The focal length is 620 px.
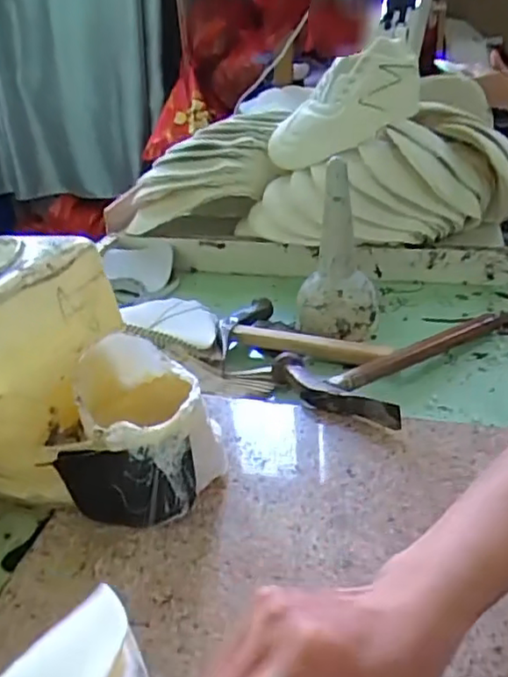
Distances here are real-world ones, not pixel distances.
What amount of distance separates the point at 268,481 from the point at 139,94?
6.271ft

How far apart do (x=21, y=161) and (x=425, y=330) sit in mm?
1798

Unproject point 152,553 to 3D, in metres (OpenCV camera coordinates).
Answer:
(-0.068, 0.145, 0.422)

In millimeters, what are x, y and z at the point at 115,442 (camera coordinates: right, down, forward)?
(-93, 70, 421)

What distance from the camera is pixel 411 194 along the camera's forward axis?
719mm

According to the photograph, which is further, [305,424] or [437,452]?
[305,424]

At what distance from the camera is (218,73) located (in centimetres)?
182.9

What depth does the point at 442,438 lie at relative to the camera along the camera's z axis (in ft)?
1.630

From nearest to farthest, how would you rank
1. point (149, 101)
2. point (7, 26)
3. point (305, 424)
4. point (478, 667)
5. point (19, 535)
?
point (478, 667)
point (19, 535)
point (305, 424)
point (7, 26)
point (149, 101)

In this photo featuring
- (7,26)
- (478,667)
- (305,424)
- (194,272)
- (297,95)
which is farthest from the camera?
(7,26)

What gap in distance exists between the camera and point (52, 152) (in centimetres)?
211.1

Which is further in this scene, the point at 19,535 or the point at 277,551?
the point at 19,535

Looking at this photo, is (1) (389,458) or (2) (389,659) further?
(1) (389,458)

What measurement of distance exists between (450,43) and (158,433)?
1.492 m

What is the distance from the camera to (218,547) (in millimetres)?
424

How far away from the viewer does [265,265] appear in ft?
2.641

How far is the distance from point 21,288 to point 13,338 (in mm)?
34

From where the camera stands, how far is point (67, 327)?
46.4 cm

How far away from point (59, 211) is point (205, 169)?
4.660ft

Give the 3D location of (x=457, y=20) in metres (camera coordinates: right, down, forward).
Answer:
(0.461, -0.720, 1.398)

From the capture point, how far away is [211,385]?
1.930 ft

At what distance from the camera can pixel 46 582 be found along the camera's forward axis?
1.341ft

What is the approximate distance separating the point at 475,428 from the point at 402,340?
0.213 m
